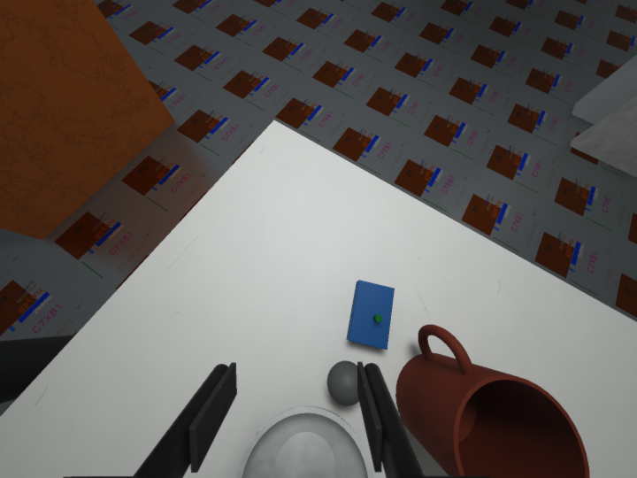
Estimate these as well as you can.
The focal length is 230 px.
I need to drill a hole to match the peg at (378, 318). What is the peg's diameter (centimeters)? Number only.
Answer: 0.8
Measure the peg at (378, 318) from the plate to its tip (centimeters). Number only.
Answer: 1.0
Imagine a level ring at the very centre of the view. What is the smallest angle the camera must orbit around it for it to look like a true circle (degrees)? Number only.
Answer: 19
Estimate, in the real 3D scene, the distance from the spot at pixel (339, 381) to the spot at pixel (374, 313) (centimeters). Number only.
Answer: 8.0
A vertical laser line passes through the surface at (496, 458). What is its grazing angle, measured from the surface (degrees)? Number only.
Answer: 0
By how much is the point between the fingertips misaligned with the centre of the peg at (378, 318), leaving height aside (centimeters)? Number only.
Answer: 8.5
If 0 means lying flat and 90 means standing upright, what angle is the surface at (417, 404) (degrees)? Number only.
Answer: 90
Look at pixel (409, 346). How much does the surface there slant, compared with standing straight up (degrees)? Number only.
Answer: 90
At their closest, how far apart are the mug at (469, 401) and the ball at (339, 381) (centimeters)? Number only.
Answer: 4.0
